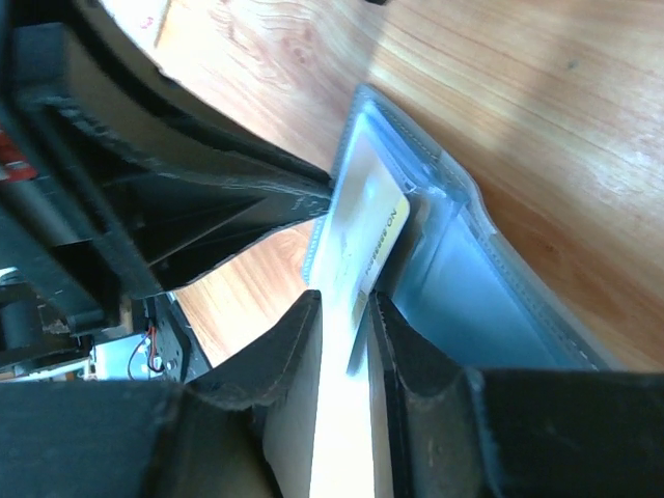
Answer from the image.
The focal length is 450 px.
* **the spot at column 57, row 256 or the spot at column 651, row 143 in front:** the spot at column 651, row 143
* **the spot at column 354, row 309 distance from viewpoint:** 15.9 cm
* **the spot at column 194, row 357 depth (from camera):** 40.8 cm
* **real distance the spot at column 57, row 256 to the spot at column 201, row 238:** 5.8 cm
